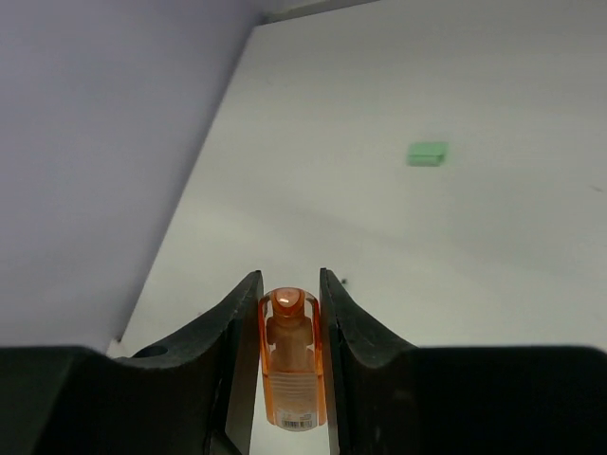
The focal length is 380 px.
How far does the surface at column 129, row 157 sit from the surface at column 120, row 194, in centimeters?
7.0 centimeters
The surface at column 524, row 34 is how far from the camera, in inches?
15.2 inches
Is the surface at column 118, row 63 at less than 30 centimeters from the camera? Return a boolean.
False
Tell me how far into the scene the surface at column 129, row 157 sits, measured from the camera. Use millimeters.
677 millimeters
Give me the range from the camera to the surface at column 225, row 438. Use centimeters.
7.5 centimeters
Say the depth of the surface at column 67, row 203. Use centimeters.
63.2 centimeters
